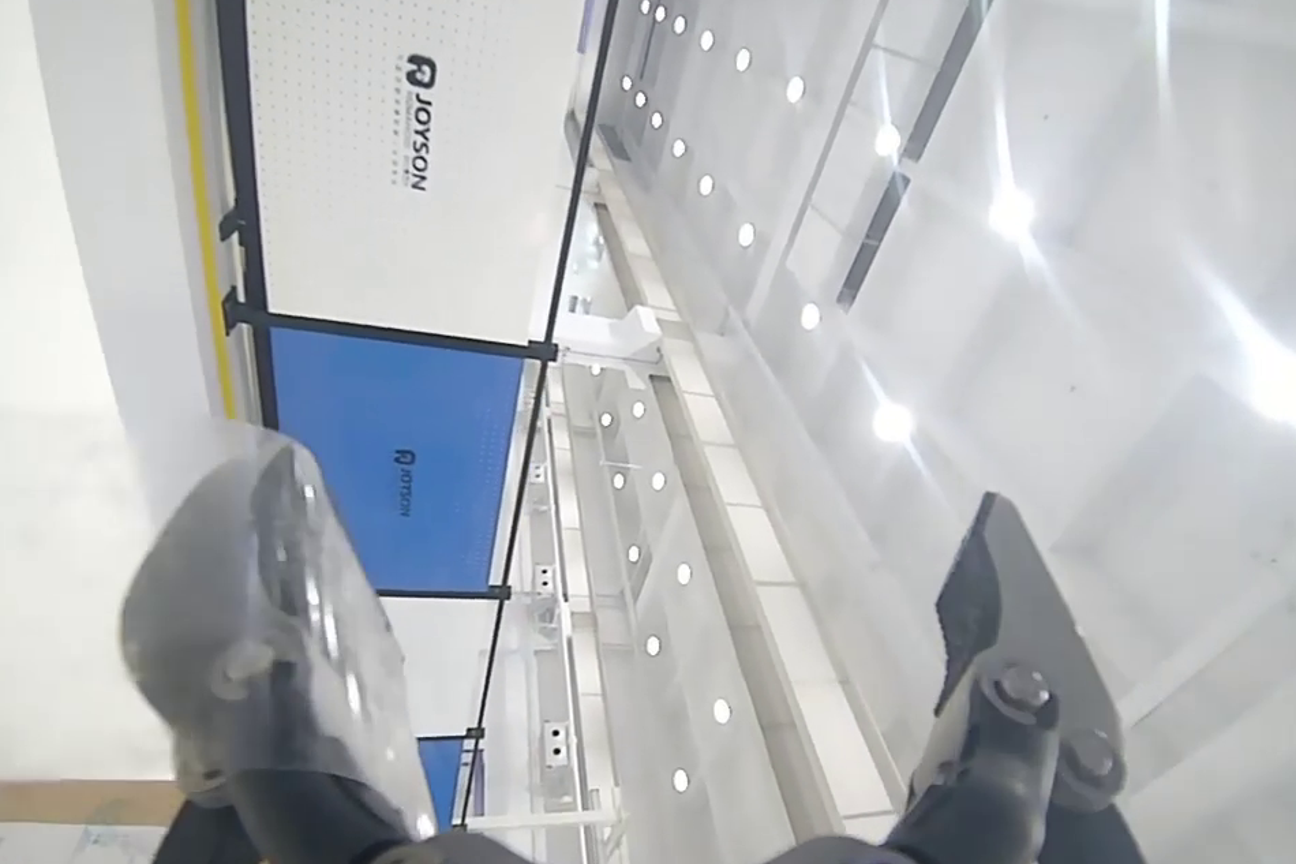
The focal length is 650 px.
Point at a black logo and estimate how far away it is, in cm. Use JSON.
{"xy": [418, 70], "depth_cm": 196.8}
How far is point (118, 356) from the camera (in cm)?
158.6
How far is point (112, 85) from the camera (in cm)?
141.9
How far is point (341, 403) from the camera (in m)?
2.596
